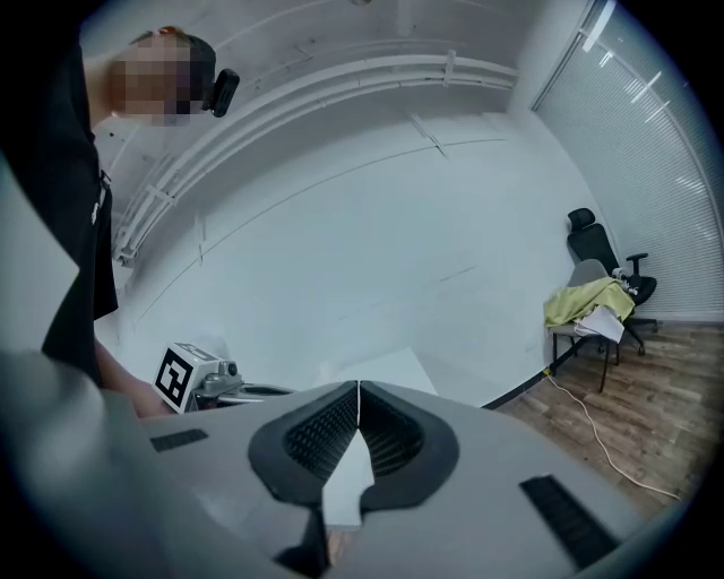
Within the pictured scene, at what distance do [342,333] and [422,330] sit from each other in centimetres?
52.3

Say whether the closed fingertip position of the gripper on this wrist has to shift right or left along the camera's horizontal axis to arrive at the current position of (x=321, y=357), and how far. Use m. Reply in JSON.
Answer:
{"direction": "left", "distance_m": 0.271}

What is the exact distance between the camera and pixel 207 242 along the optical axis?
1.318m

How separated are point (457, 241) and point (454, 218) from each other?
0.171 meters

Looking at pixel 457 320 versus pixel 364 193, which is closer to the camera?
pixel 457 320

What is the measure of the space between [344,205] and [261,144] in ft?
4.490

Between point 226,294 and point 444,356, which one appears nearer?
point 444,356

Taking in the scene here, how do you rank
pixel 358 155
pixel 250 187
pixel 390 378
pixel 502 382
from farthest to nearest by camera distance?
pixel 250 187
pixel 358 155
pixel 502 382
pixel 390 378

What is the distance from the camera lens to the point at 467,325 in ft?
3.343

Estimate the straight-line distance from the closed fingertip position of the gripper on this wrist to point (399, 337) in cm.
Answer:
101.6

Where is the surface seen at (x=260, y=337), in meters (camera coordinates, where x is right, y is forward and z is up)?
(-0.777, 1.171, -0.356)

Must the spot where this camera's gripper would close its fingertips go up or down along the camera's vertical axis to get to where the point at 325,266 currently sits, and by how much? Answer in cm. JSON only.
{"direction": "up", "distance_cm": 22.2}

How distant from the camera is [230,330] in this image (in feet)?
3.977

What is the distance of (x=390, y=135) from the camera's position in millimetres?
1183

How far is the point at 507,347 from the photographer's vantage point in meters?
0.970

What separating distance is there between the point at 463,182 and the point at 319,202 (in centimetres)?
112.0

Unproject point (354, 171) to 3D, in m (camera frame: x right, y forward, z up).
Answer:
(-0.061, 1.173, 0.936)

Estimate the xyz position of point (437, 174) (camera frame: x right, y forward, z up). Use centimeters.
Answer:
(57.4, 110.3, 89.5)

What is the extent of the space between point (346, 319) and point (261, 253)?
84.5 centimetres

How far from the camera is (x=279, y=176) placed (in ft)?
4.145

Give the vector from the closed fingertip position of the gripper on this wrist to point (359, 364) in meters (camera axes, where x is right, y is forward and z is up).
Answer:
(-0.014, 0.915, -0.410)

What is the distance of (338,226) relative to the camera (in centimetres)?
115.2

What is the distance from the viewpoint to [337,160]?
120.7cm

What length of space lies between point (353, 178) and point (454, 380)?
64.56 inches

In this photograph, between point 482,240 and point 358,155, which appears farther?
point 358,155

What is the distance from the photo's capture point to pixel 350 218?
1.147 metres

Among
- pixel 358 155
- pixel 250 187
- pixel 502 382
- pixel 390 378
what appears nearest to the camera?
pixel 390 378
